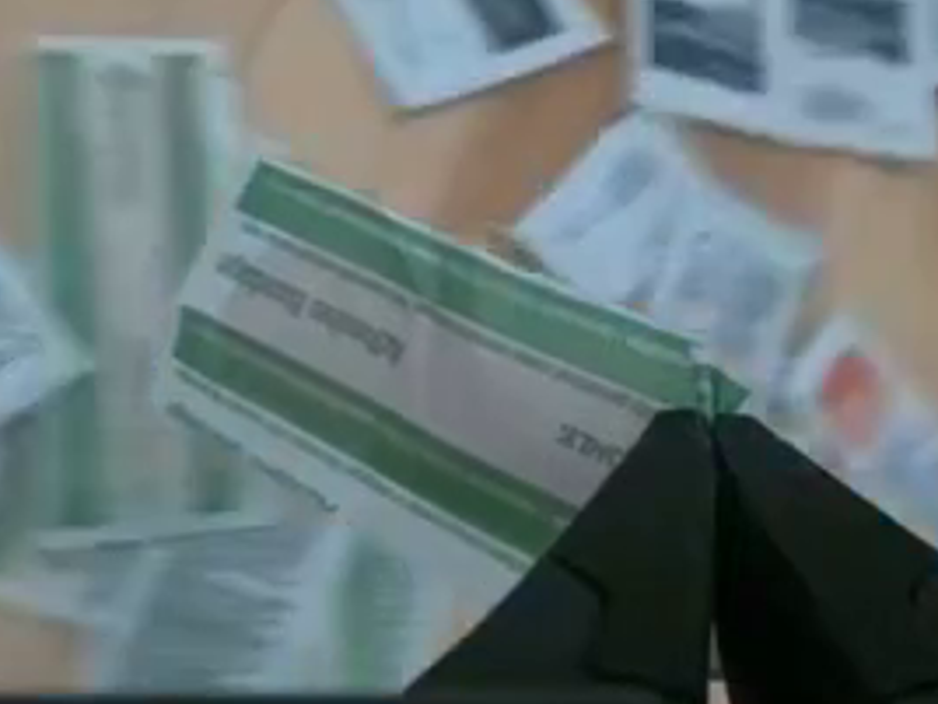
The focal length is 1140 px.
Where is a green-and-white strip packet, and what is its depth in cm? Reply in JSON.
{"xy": [96, 467], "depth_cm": 17.9}
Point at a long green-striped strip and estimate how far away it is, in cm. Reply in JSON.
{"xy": [274, 208], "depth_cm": 20.9}
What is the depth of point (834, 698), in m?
0.067
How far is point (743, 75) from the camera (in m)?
0.278
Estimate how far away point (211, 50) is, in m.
0.216
